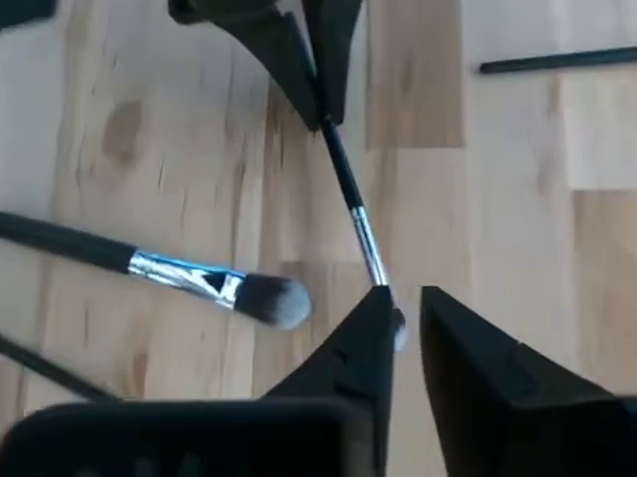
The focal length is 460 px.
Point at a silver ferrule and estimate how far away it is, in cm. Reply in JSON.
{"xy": [181, 274], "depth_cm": 18.3}
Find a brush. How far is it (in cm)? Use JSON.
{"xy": [265, 296], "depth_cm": 17.9}
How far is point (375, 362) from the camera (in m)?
0.068
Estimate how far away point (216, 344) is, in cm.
18.5
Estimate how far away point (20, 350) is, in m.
0.185
